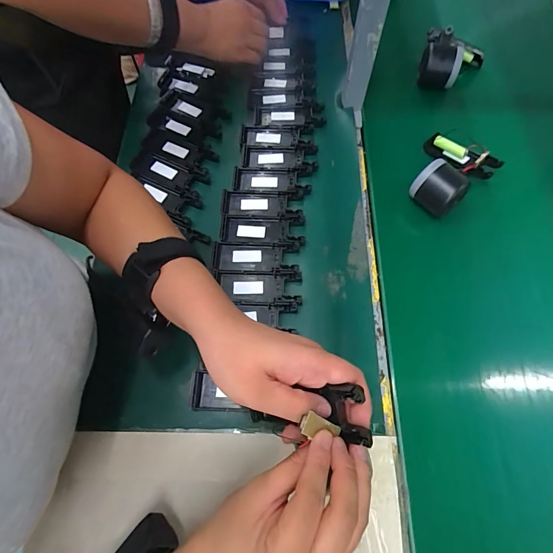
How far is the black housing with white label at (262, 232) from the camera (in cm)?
44.9
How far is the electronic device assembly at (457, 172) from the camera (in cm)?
48.8
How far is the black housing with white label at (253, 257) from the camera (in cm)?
43.2
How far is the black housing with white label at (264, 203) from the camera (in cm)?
46.5
